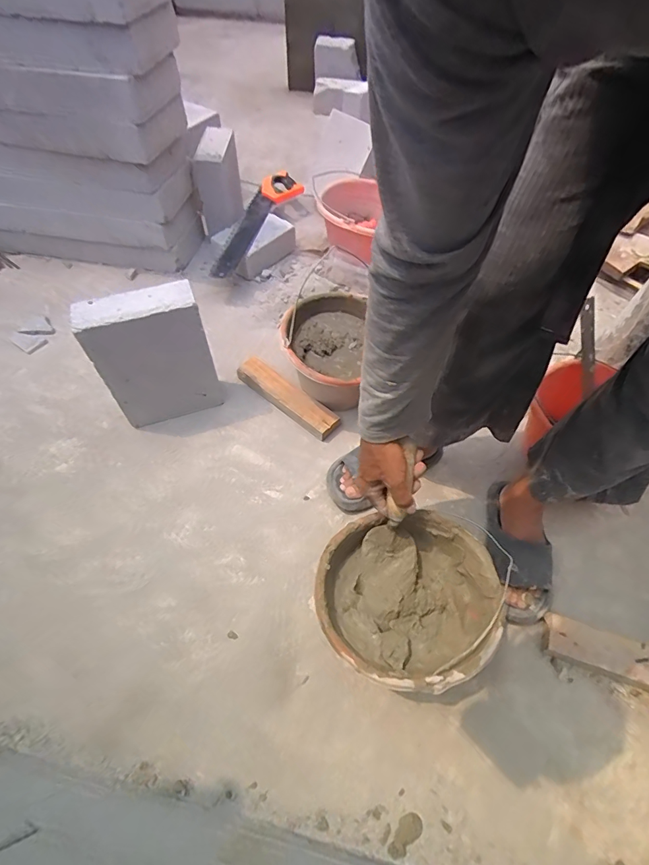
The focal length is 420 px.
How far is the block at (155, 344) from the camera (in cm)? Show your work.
Edge pixels: (125, 292), (164, 421)
Real size ~ 26.2 cm
Size in the image = sqrt((164 - 125)**2 + (421 - 292)**2) = 135 px
Depth = focal length * real size / size in the image = 420 * 26.2 / 135 = 81.5 cm
